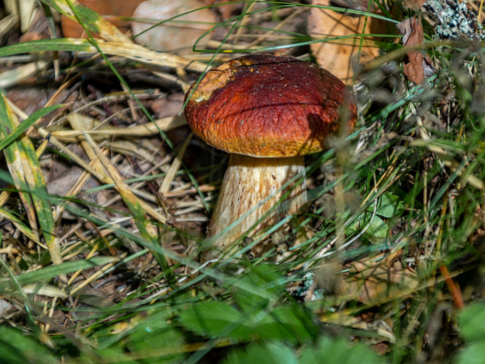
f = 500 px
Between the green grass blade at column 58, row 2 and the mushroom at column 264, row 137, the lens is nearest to the mushroom.
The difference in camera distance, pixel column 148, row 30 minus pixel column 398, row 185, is 4.1 centimeters.
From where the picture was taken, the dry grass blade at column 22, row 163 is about 23.7 centimeters away.
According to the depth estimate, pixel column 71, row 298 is 22.3 centimeters from the camera.
